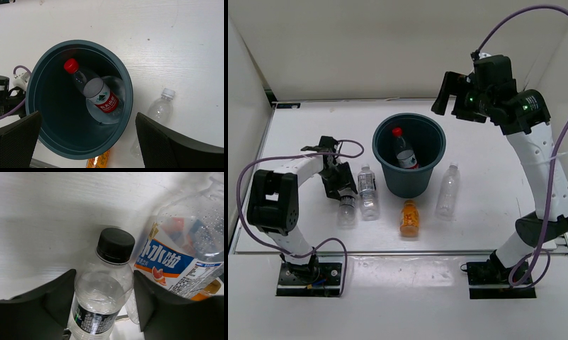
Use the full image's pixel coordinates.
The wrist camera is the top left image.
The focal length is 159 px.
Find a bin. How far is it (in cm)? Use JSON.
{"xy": [54, 114], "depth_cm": 39.9}
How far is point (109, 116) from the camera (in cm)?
52.3
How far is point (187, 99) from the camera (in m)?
0.44
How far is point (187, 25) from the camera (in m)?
0.45
